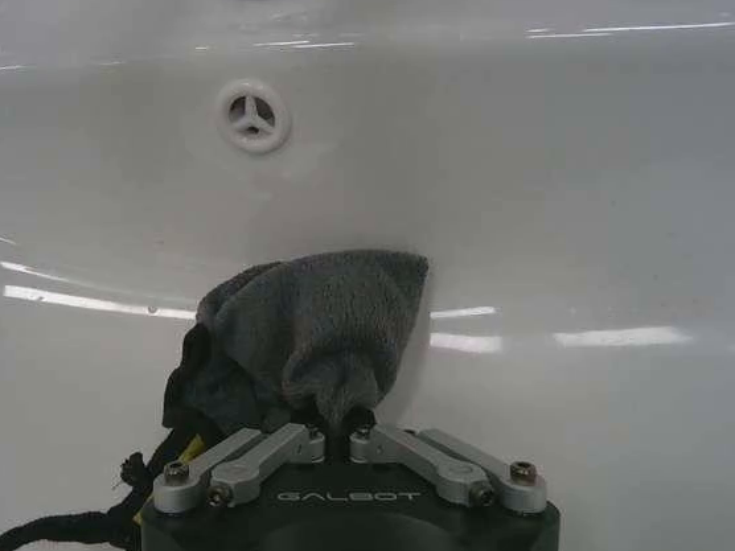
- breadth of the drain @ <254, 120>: 2.8 centimeters
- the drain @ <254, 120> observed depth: 18.5 centimeters
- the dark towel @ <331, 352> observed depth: 17.6 centimeters
